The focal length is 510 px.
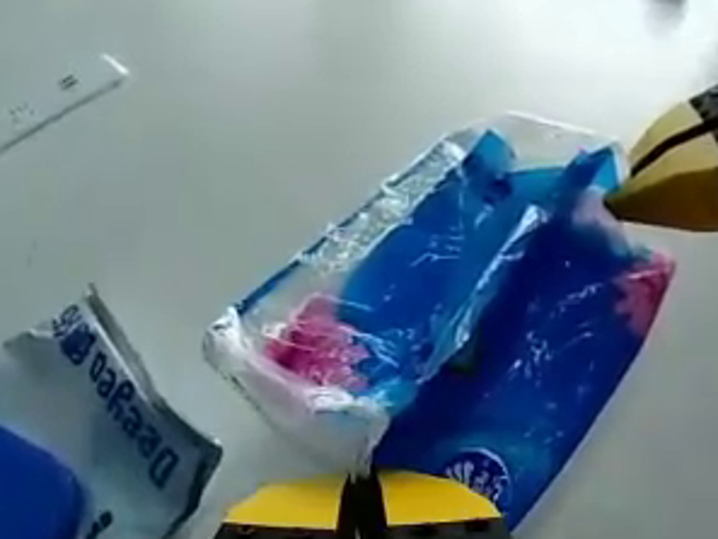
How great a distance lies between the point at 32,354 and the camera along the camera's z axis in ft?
0.59

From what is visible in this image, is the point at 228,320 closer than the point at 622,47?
Yes

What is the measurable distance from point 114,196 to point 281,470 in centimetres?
17.1

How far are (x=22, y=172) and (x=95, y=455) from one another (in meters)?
0.20

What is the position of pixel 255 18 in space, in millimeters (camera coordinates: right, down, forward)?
(-84, -205, 377)

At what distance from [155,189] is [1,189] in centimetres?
10.9

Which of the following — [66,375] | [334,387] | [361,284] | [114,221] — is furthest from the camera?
[114,221]

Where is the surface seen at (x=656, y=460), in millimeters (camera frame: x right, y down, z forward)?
(124, 80, 177)

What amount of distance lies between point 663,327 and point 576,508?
102 millimetres

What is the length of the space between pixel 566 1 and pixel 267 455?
0.50 meters

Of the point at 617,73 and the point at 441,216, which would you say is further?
the point at 617,73

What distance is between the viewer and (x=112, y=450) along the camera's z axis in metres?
0.16

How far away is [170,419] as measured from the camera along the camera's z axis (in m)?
0.16

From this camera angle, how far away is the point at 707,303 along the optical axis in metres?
0.23

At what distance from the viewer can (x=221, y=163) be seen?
269mm

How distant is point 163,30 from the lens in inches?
14.41

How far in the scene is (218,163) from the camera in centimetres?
26.9

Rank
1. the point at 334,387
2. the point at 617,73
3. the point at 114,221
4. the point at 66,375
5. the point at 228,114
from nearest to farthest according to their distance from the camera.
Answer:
the point at 334,387, the point at 66,375, the point at 114,221, the point at 228,114, the point at 617,73

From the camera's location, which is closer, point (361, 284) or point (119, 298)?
point (361, 284)

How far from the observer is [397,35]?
36.4cm

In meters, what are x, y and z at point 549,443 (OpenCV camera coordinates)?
(0.055, 0.050, 0.135)

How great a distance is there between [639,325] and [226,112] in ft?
0.84

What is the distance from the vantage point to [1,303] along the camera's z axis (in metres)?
0.21
